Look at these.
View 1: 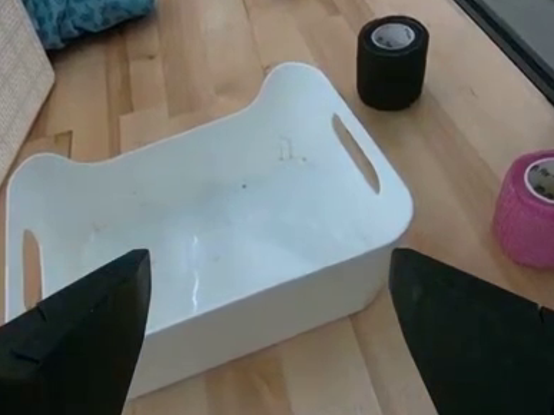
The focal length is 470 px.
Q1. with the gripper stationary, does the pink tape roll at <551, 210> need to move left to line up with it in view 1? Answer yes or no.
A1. Yes.

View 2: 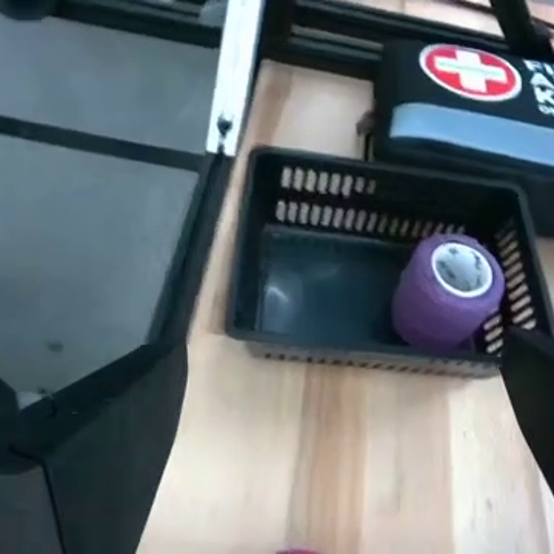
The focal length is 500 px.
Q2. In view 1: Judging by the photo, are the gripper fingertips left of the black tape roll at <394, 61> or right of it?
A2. left

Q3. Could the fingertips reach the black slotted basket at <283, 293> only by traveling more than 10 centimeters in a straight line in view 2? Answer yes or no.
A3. Yes.

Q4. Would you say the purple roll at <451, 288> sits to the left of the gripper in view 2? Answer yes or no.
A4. No.

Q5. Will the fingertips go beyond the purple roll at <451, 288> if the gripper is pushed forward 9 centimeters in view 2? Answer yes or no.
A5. No.

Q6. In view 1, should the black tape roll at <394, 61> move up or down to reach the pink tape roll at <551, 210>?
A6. down

